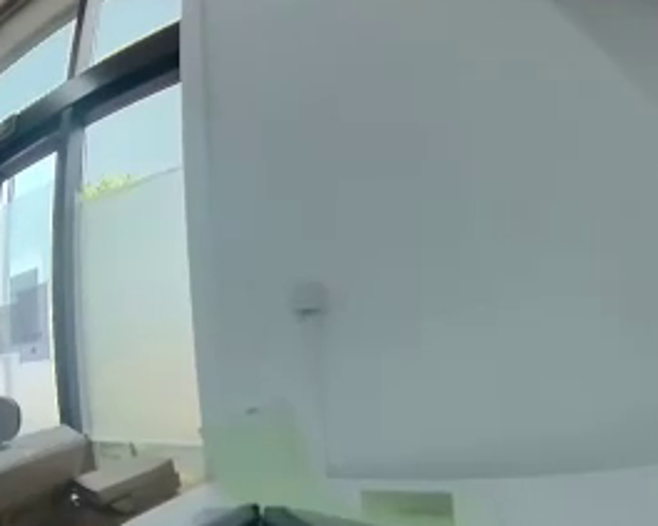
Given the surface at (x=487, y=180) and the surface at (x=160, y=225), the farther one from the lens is the surface at (x=160, y=225).
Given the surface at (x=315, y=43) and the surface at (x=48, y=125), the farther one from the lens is the surface at (x=48, y=125).
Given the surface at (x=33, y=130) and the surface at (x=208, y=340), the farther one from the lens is the surface at (x=33, y=130).
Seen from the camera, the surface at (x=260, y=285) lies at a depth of 1.08 meters.
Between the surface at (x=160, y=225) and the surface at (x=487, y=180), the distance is 1.33 meters.
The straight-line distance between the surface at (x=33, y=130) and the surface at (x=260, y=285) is 2.00 meters.
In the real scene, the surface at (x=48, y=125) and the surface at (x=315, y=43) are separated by 1.76 meters, point to point.
